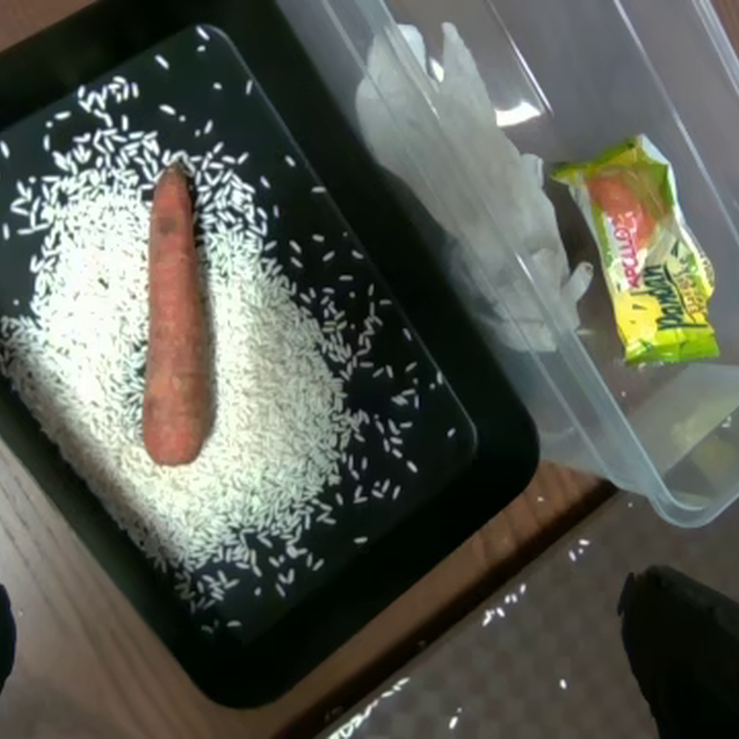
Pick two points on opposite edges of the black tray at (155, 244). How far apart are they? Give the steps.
Real size ≈ 27.0 cm
Edges: (8, 52), (413, 579)
Size in the image = √((413 - 8)² + (579 - 52)²) = 665 px
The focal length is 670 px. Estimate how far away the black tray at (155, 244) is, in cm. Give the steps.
Distance = focal length · real size / size in the image = 670 · 27.0 / 665 = 27.2 cm
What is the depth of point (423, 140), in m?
0.254
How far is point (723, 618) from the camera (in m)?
0.074
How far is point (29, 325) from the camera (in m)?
0.282
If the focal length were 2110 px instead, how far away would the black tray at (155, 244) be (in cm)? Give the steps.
Distance = focal length · real size / size in the image = 2110 · 27.0 / 665 = 85.7 cm
